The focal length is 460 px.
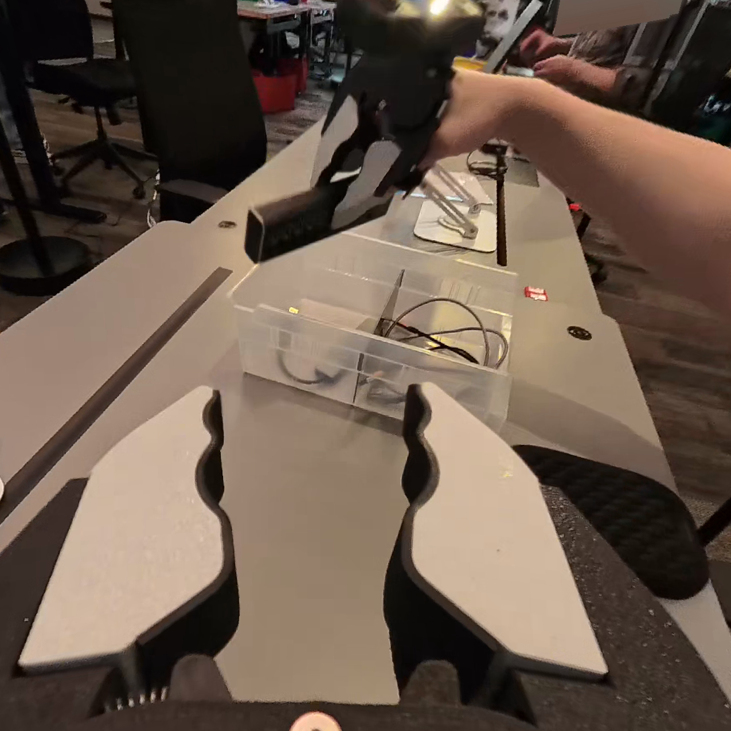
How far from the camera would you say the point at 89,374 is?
1.568 ft

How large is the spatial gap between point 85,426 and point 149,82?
3.714 feet

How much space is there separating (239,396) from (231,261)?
316mm

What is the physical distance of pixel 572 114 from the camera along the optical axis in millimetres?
410

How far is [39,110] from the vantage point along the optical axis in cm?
358.0

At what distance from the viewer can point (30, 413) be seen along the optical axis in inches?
16.55

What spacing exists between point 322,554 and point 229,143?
1419mm

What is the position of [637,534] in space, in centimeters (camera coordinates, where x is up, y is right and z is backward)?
(-15.1, 23.3, -41.2)

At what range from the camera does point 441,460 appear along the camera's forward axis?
97 mm

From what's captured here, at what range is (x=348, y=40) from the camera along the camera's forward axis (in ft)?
1.075

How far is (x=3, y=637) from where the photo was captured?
5.4cm

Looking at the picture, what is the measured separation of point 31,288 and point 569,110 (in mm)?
1983

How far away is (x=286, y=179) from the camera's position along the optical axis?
115.0cm

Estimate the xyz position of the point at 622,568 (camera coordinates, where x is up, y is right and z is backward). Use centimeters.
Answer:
(-3.3, 4.1, -7.5)

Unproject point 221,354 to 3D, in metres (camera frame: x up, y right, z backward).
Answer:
(0.009, -0.176, -0.543)

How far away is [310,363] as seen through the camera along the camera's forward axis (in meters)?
0.484

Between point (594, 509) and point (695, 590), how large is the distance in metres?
0.092
